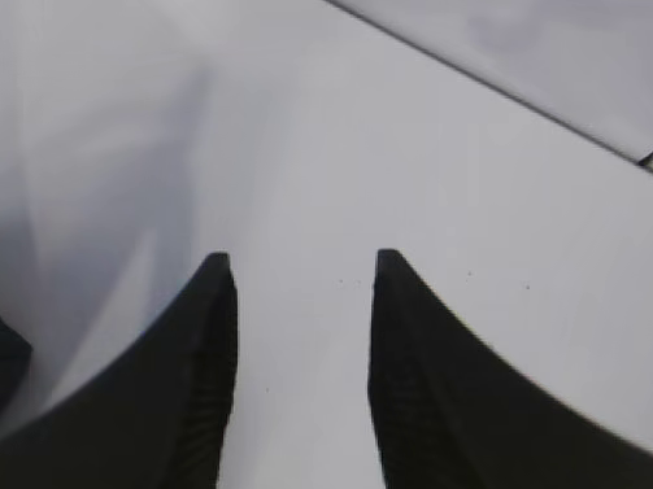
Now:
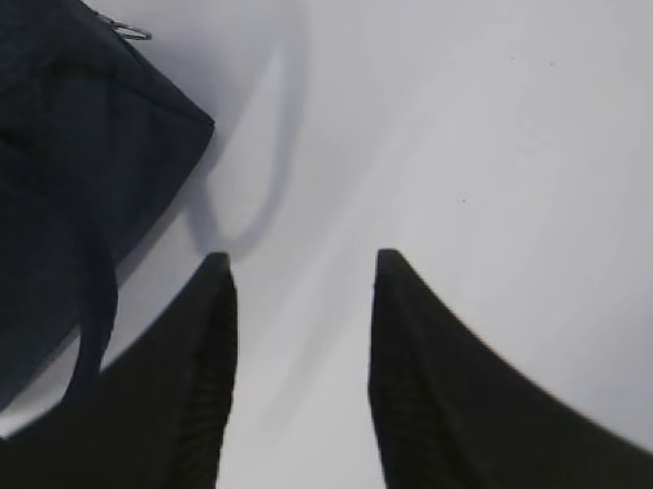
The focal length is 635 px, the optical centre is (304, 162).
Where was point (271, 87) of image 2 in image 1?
[133, 280]
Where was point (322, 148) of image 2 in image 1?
hidden
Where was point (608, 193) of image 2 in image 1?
out of view
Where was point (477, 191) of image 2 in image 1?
hidden
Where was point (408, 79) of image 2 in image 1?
[329, 283]
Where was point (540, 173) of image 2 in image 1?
hidden
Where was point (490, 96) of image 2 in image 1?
hidden
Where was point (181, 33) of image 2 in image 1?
[18, 188]
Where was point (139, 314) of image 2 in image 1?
out of view
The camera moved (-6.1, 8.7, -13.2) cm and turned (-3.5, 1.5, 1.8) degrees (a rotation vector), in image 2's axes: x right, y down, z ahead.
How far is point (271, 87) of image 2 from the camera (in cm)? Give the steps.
In image 1: (133, 280)
Lens distortion: small
Corrected for the turn = (133, 280) rotated by (3.5, -1.5, -1.8) degrees = (120, 247)
Parallax in y = 247 - 87 = 160 px
Pixels from centre = 247 - 162 = 85 px
Depth = (focal length × move down - pixels from centre × move ahead) / parallax = (635 × 8.7 - 85 × (-13.2)) / 160 = (5524.5 - (-1122)) / 160 = 6646.5 / 160 = 41.5 cm
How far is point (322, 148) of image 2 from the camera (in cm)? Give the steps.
In image 1: hidden, so can't triangulate
Estimated depth ≈ 40.3 cm
